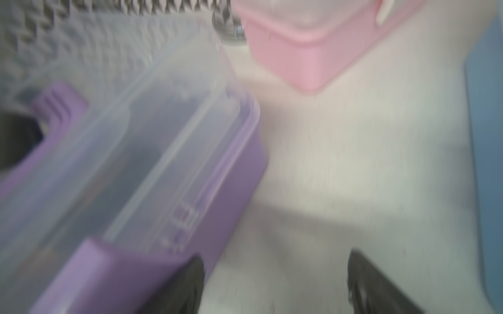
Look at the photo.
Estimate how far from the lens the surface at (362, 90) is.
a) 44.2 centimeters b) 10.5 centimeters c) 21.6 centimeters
c

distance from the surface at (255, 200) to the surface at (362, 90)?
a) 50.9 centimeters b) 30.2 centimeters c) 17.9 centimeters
c

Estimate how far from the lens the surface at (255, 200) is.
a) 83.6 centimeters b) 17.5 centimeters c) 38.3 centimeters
b

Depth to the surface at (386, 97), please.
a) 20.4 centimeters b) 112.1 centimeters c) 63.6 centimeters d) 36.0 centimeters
a

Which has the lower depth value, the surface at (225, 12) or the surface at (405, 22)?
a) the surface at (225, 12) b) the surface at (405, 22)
b

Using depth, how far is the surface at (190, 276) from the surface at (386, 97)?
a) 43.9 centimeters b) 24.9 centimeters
b

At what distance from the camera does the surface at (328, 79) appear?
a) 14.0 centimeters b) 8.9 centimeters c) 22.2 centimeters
c

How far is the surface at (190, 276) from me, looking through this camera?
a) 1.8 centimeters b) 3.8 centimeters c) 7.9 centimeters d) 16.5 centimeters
c

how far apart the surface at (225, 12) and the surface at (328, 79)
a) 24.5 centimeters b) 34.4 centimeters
a

